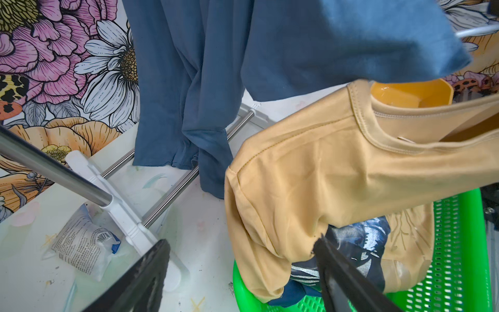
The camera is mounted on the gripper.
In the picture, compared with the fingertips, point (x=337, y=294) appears lower.
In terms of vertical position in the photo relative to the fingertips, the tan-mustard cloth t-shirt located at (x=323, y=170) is further up.
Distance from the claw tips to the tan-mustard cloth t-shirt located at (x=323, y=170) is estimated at 105 mm.
